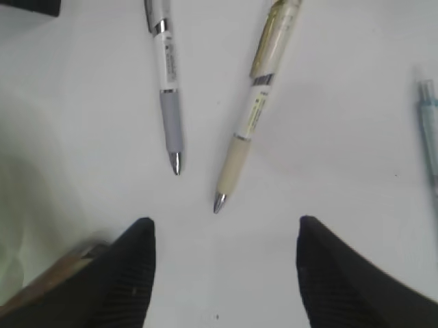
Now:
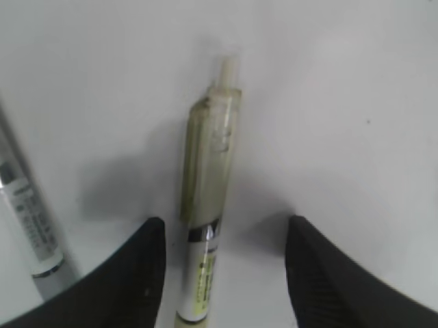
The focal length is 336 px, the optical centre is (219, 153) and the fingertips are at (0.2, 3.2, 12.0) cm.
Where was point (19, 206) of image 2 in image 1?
[167, 46]
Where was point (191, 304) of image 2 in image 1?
[244, 125]
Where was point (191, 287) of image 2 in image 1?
[247, 114]
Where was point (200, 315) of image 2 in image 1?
[248, 135]
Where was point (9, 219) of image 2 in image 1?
[159, 52]
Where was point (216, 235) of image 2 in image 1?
[269, 85]
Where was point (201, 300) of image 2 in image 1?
[250, 124]
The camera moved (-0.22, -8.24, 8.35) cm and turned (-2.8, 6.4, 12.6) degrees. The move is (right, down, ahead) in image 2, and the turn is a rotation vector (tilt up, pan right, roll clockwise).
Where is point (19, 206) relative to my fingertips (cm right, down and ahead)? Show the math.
Match in image 1: (167, 46)
Lens distortion: small
Without the rotation = (167, 46) rotated by (2.8, -6.4, -12.6) degrees = (102, 43)
Shift in y = 43 − 206 = -163 px
Pixels from centre = 43 − 153 = -110 px
Depth = (focal length × move down − pixels from centre × move ahead) ÷ shift = (336 × (-8.24) − (-110) × 8.35) ÷ (-163) = (-2768.64 − (-918.5)) ÷ (-163) = -1850.14 ÷ (-163) = 11.4 cm
Right of the camera = (x − centre x) × depth ÷ focal length = (19 − 219) × 11.4 ÷ 336 = -6.8 cm
Down from the camera = (y − centre y) × depth ÷ focal length = (206 − 153) × 11.4 ÷ 336 = 1.8 cm
Offset = (right, down, depth) − fingertips = (-6.8, 1.8, 11.4) − (0.2, 3.2, 12.0) = (-7.0, -1.4, -0.6) cm
Would the fingertips close on that exact spot? no
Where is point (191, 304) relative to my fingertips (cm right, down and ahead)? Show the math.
Match in image 1: (244, 125)
Lens distortion: small
Without the rotation = (244, 125) rotated by (2.8, -6.4, -12.6) degrees = (198, 108)
Shift in y = 108 − 304 = -196 px
Pixels from centre = 108 − 153 = -45 px
Depth = (focal length × move down − pixels from centre × move ahead) ÷ shift = (336 × (-8.24) − (-45) × 8.35) ÷ (-196) = (-2768.64 − (-375.75)) ÷ (-196) = -2392.89 ÷ (-196) = 12.2 cm
Right of the camera = (x − centre x) × depth ÷ focal length = (191 − 219) × 12.2 ÷ 336 = -1.0 cm
Down from the camera = (y − centre y) × depth ÷ focal length = (304 − 153) × 12.2 ÷ 336 = 5.5 cm
Offset = (right, down, depth) − fingertips = (-1.0, 5.5, 12.2) − (0.2, 3.2, 12.0) = (-1.2, 2.3, 0.2) cm
Would the fingertips close on that exact spot? no
